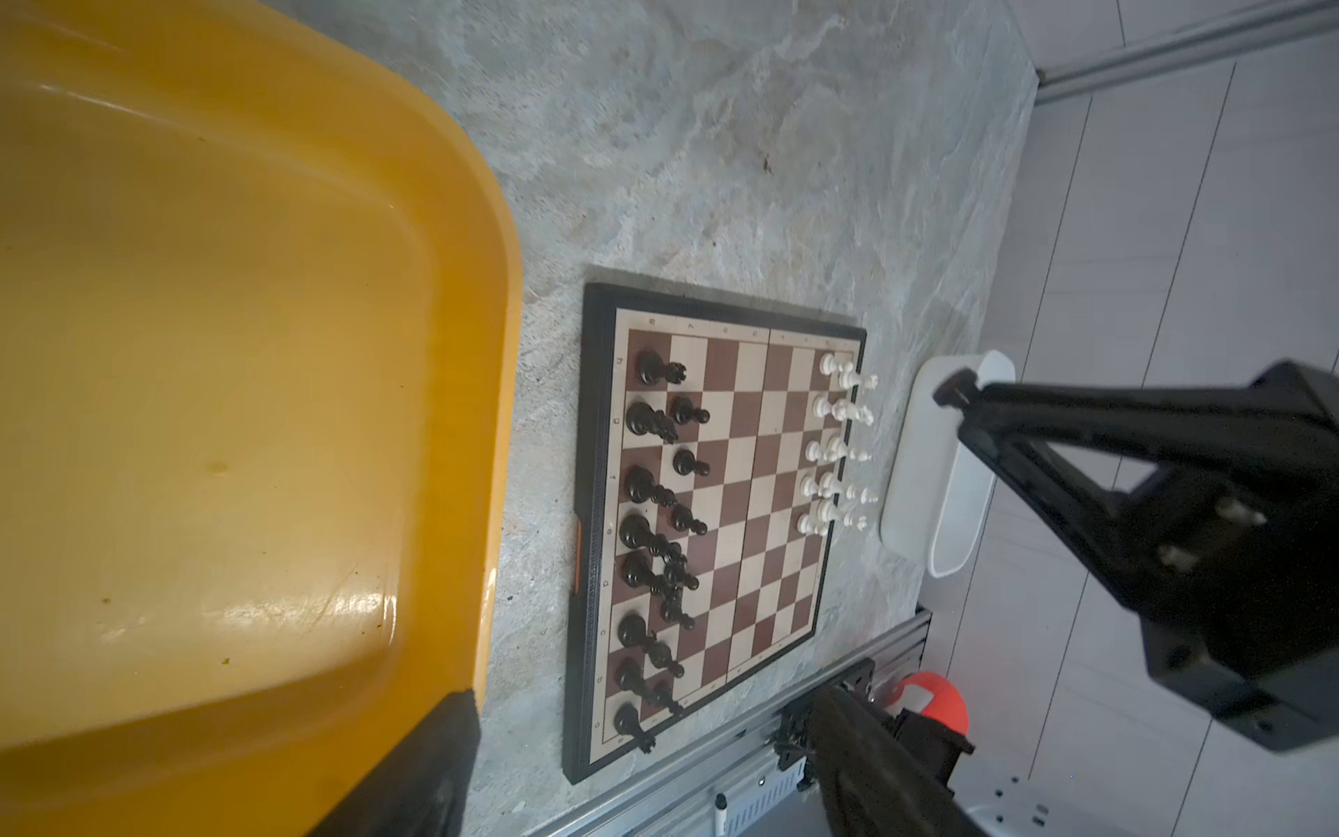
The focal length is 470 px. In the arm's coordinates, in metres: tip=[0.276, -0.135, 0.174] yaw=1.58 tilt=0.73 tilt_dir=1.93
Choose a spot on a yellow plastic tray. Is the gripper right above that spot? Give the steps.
Yellow plastic tray: at (262, 254)
Going straight down, the gripper lands at: (415, 502)
Error right in the image ≈ -0.040 m
Error up in the image ≈ 0.095 m
Image right, in the arm's axes = (cos(yaw), sin(yaw)) = (cos(1.58), sin(1.58)) = (-0.009, 1.000)
Image up, in the arm's axes = (-sin(yaw), cos(yaw)) = (-1.000, -0.009)
Move = error right × image right + error up × image up = -0.040 × (-0.009, 1.000) + 0.095 × (-1.000, -0.009) = (-0.095, -0.041) m
Goal = tip + move = (0.276, -0.135) + (-0.095, -0.041) = (0.181, -0.176) m
Length of the move = √((-0.095)² + (-0.041)²) = 0.103 m
Lined up (within 0.02 m)? 0.103 ≥ 0.02, so no
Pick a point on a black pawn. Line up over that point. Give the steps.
Black pawn: at (685, 413)
Going straight down, the gripper lands at: (415, 502)
Error right in the image ≈ 0.153 m
Error up in the image ≈ 0.023 m
Image right, in the arm's axes = (cos(yaw), sin(yaw)) = (cos(1.58), sin(1.58)) = (-0.009, 1.000)
Image up, in the arm's axes = (-sin(yaw), cos(yaw)) = (-1.000, -0.009)
Move = error right × image right + error up × image up = 0.153 × (-0.009, 1.000) + 0.023 × (-1.000, -0.009) = (-0.024, 0.153) m
Goal = tip + move = (0.276, -0.135) + (-0.024, 0.153) = (0.252, 0.018) m
Length of the move = √((-0.024)² + 0.153²) = 0.155 m
Lined up before the move (within 0.02 m)? 0.155 ≥ 0.02, so no
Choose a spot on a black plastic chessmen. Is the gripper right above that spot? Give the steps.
Black plastic chessmen: at (653, 367)
Going straight down, the gripper lands at: (415, 502)
Error right in the image ≈ 0.126 m
Error up in the image ≈ 0.051 m
Image right, in the arm's axes = (cos(yaw), sin(yaw)) = (cos(1.58), sin(1.58)) = (-0.009, 1.000)
Image up, in the arm's axes = (-sin(yaw), cos(yaw)) = (-1.000, -0.009)
Move = error right × image right + error up × image up = 0.126 × (-0.009, 1.000) + 0.051 × (-1.000, -0.009) = (-0.052, 0.126) m
Goal = tip + move = (0.276, -0.135) + (-0.052, 0.126) = (0.224, -0.009) m
Length of the move = √((-0.052)² + 0.126²) = 0.136 m
Lined up (within 0.02 m)? 0.136 ≥ 0.02, so no
